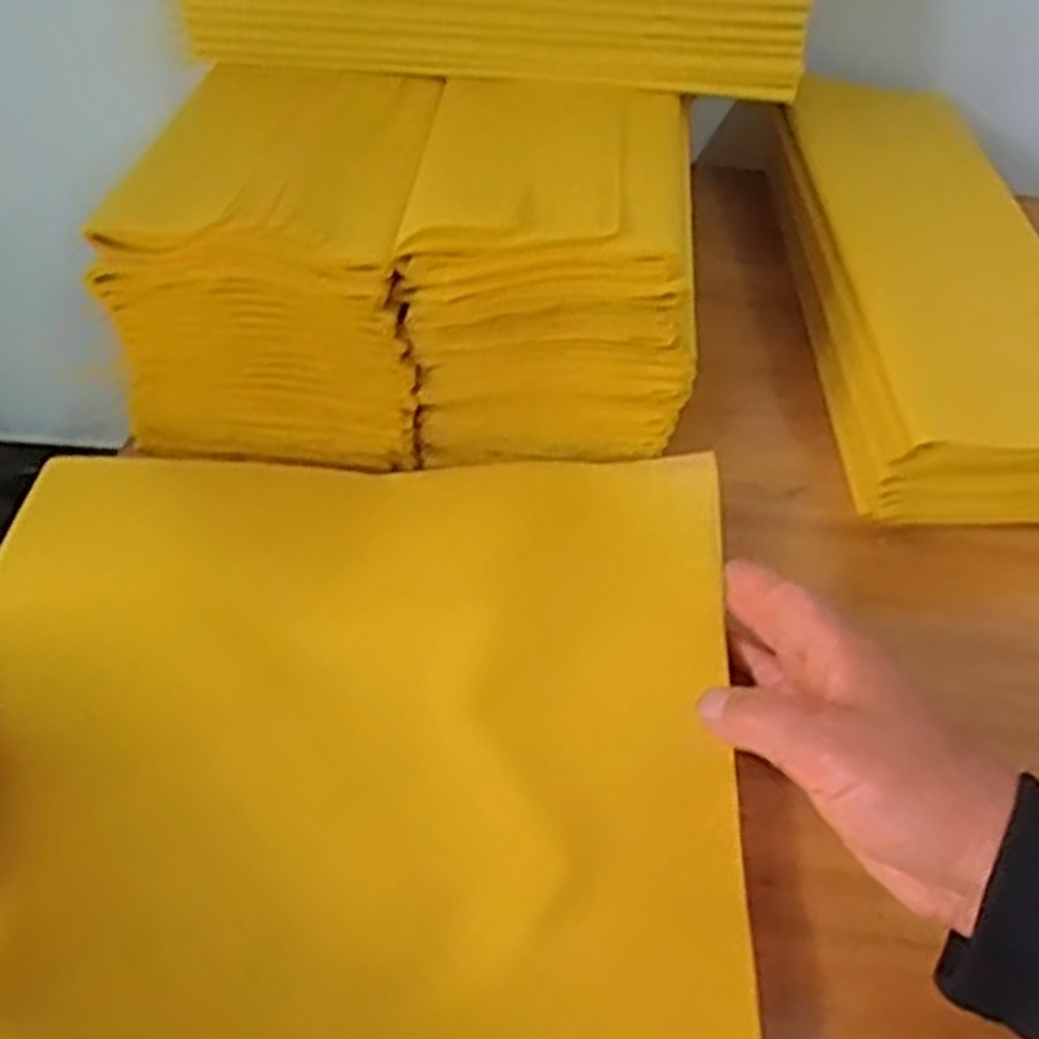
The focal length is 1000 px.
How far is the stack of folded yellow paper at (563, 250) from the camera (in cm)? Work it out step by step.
Opposite edges: (543, 83), (543, 456)
True size: about 17.9 cm
Apparent size = 456 - 83 = 373 px
Distance from the camera = focal length * true size / apparent size = 1000 * 17.9 / 373 = 48.0 cm
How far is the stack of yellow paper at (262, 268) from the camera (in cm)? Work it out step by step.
Opposite edges: (265, 69), (265, 460)
True size: about 19.7 cm
Apparent size = 460 - 69 = 391 px
Distance from the camera = focal length * true size / apparent size = 1000 * 19.7 / 391 = 50.4 cm
